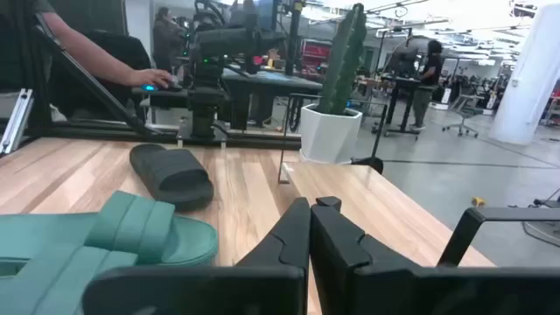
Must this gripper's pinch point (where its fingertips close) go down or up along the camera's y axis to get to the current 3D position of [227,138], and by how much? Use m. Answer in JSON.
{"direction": "up", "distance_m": 0.073}

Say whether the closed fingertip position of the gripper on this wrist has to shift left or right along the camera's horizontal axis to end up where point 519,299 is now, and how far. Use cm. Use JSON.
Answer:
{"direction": "right", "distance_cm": 2.0}

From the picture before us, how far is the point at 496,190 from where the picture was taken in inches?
109.44

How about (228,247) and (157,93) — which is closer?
(228,247)

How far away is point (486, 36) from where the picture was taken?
431.5cm

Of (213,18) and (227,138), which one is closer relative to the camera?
(213,18)

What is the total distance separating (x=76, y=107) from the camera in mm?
703

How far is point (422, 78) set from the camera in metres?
4.093

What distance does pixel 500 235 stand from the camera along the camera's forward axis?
2216 mm

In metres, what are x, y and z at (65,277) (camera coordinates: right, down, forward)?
(-0.176, 0.098, 0.230)

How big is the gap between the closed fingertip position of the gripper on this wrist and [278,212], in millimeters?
379

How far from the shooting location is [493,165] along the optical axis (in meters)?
3.519

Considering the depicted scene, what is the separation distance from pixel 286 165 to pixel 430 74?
4337 mm

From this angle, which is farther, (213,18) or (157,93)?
(157,93)

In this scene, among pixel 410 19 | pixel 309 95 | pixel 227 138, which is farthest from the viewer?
pixel 410 19

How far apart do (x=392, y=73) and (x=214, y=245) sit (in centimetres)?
440.6

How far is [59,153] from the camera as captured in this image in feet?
1.901

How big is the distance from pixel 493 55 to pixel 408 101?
160.2 cm

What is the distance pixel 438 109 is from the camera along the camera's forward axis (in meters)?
4.809

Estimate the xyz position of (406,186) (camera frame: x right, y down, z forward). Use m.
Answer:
(1.151, 0.256, 2.587)

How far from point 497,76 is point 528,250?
11.567ft

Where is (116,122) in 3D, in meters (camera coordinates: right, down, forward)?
(-0.421, -0.092, 0.727)

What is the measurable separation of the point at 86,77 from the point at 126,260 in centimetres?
54.4

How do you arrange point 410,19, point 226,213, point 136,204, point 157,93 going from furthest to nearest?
point 410,19 → point 157,93 → point 226,213 → point 136,204

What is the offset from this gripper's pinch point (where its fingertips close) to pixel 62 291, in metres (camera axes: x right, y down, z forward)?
(-0.182, 0.087, 0.113)

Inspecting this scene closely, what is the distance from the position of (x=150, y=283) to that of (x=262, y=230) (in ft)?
1.311

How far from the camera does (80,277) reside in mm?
234
